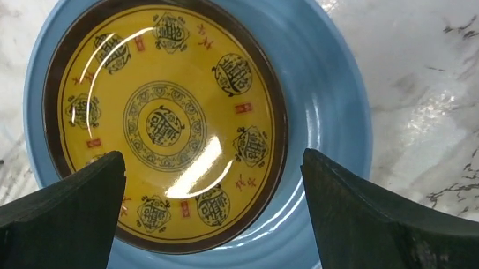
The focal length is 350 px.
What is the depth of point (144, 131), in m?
0.209
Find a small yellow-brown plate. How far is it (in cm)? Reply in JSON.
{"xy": [158, 78], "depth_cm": 20.0}
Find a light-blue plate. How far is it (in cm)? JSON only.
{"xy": [273, 256], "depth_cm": 18.9}
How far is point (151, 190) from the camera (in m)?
0.212
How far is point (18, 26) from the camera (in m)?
0.251
